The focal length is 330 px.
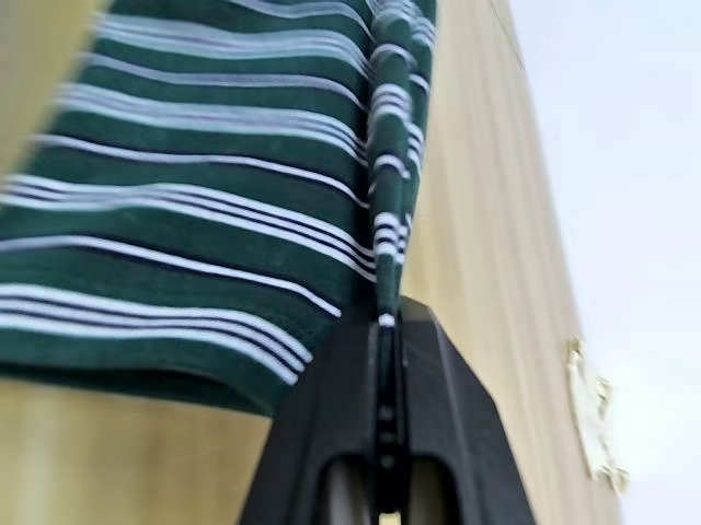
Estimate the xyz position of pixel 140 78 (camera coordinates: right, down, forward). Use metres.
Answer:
(-0.086, -0.081, 0.130)

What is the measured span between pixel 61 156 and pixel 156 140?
0.101 ft

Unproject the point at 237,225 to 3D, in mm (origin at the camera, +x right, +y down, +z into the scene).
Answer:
(-42, -20, 116)

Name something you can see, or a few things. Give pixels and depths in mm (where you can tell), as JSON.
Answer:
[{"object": "beige scrap", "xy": [594, 420]}, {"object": "striped cloth", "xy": [220, 219], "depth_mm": 116}]

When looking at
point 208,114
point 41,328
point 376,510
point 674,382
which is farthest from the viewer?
point 674,382

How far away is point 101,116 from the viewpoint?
122mm

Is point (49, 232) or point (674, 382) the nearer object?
point (49, 232)

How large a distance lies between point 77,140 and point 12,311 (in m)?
0.06

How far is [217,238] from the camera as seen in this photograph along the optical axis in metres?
0.11

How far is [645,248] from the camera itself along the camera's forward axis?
599 millimetres

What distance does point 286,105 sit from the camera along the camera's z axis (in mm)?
141

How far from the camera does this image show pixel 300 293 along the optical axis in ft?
0.35

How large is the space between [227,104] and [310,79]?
0.04 m

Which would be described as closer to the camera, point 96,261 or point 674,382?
point 96,261

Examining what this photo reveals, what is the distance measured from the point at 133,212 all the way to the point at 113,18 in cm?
8.5

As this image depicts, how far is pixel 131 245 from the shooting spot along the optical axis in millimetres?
112

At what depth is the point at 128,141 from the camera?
123mm

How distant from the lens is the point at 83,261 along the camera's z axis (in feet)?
0.35
